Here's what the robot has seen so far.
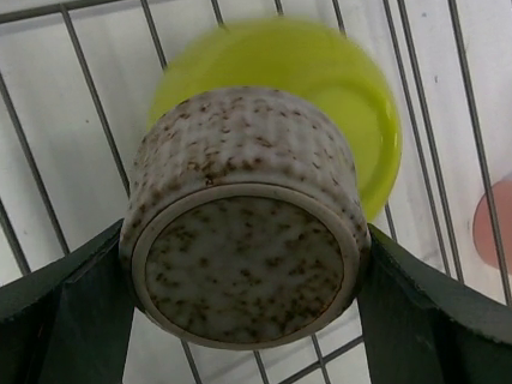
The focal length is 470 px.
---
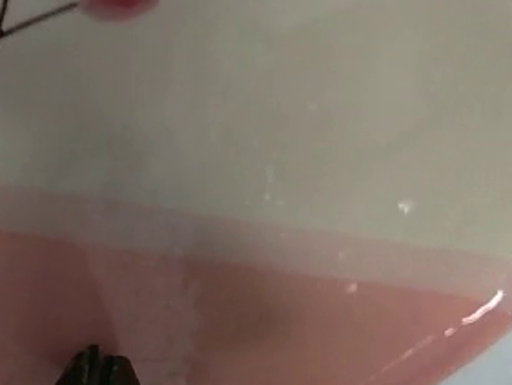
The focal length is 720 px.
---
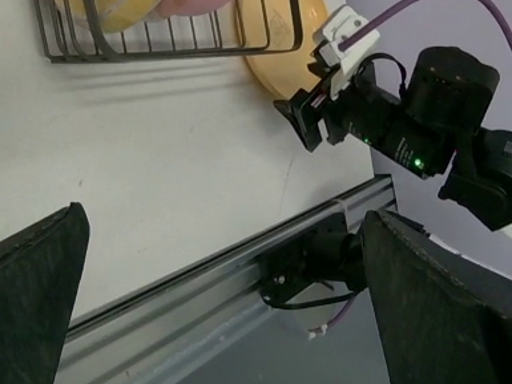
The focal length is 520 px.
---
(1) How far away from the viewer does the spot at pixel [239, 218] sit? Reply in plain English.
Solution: About 611 mm.
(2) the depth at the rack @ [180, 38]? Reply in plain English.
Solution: About 538 mm from the camera.
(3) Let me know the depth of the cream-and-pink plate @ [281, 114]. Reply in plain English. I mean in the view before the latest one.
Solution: Roughly 141 mm from the viewpoint.
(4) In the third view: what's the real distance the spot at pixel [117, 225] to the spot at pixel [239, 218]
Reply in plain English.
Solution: About 172 mm.
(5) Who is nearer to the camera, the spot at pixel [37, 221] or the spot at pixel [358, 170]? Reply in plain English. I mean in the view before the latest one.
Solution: It's the spot at pixel [37, 221].
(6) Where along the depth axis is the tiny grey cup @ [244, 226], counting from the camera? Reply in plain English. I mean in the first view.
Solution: Roughly 108 mm from the viewpoint.
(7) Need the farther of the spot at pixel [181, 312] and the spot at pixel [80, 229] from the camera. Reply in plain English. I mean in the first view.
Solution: My answer is the spot at pixel [80, 229].
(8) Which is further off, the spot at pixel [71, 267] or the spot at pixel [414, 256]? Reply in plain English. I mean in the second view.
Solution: That's the spot at pixel [414, 256].
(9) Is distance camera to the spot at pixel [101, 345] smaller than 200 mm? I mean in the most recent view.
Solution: No.
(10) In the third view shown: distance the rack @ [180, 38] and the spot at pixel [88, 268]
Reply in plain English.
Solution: That's roughly 253 mm.
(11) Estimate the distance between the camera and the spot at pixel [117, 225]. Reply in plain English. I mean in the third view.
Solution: 478 mm or so.
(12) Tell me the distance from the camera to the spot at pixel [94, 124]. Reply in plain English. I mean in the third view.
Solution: It's about 459 mm away.
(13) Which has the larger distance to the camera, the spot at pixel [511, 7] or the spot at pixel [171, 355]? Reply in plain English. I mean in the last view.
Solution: My answer is the spot at pixel [511, 7].
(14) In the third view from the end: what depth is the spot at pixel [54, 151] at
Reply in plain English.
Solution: Approximately 197 mm.
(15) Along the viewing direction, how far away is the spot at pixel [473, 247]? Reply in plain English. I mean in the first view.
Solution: Around 306 mm.
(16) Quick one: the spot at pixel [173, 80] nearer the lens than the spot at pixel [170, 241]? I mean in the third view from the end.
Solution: No.
